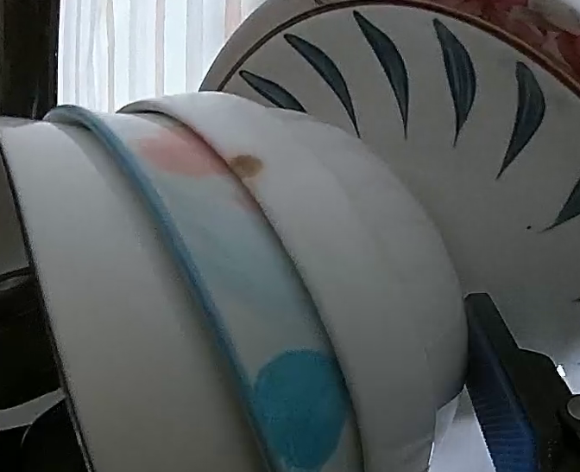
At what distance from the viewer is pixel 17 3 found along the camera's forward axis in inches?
20.18

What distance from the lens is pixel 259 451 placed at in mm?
77

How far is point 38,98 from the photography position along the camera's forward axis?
0.535 metres

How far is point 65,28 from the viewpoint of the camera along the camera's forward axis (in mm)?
459

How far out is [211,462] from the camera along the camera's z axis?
0.073 m

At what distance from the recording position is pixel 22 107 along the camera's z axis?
0.539m

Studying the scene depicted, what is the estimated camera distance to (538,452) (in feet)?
0.251

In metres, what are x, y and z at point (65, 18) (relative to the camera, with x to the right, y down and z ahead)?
(-0.223, -0.201, 0.456)

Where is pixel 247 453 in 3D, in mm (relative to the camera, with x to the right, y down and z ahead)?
(-7, 33, 76)

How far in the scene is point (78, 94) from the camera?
43.1cm

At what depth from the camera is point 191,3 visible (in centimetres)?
25.9

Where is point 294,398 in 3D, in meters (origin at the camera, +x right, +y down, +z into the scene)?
(0.000, 0.024, 0.078)

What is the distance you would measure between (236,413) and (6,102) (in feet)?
1.842

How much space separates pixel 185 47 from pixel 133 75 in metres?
0.076
